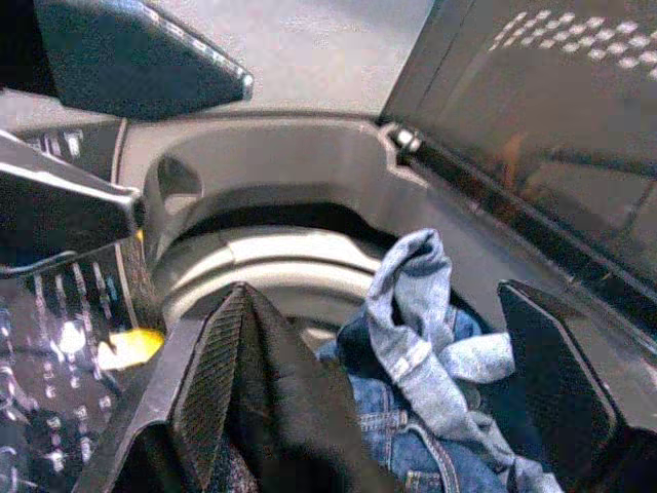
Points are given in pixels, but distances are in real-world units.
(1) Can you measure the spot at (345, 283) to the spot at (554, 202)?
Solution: about 215 mm
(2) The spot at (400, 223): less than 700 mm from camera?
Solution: yes
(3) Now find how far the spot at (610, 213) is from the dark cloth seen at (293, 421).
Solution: about 309 mm
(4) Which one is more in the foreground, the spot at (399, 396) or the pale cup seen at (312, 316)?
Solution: not visible
